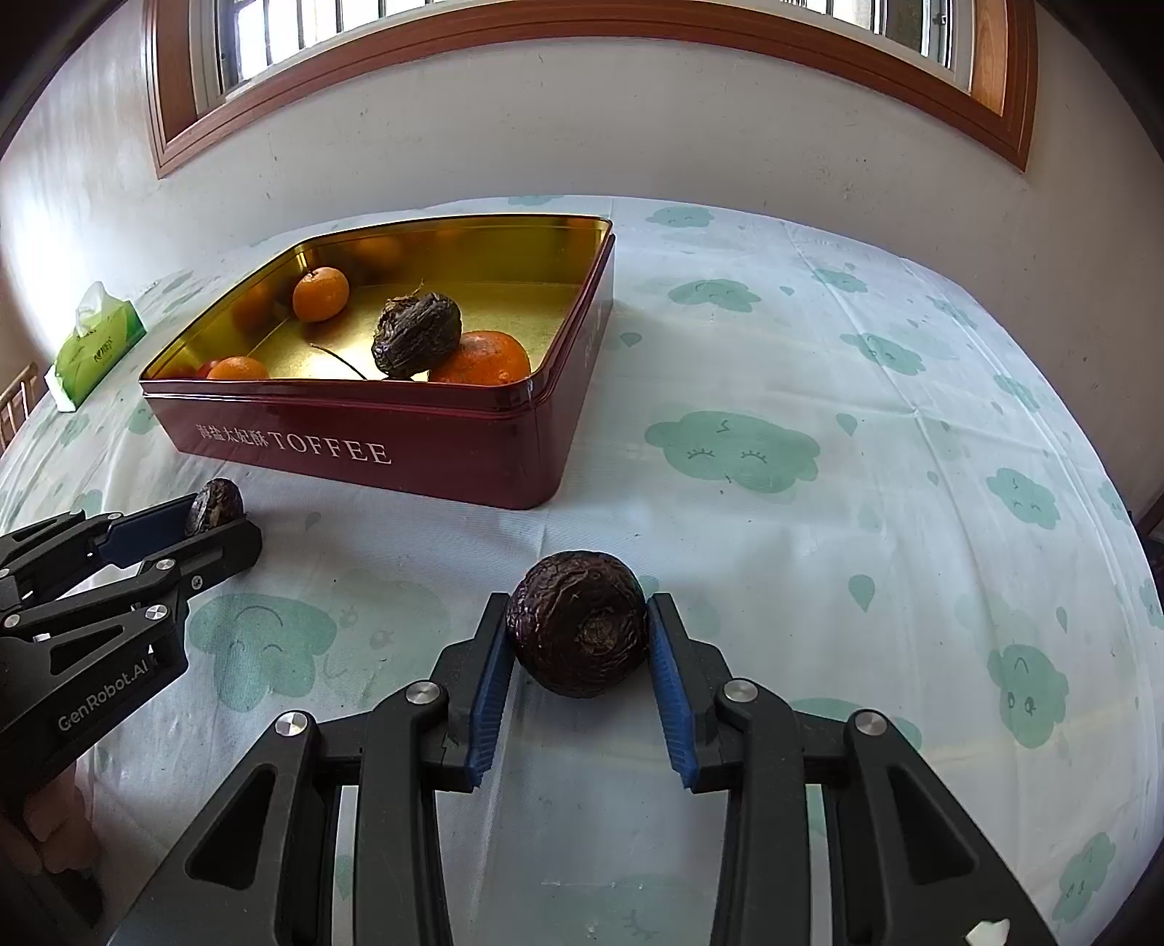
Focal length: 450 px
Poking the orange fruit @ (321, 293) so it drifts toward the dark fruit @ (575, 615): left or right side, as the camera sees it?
left

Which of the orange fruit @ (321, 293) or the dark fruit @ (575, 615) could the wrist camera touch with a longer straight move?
the orange fruit

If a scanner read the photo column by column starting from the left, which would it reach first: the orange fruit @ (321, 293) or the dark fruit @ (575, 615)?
the orange fruit

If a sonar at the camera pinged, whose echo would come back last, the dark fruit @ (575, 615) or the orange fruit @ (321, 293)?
the orange fruit

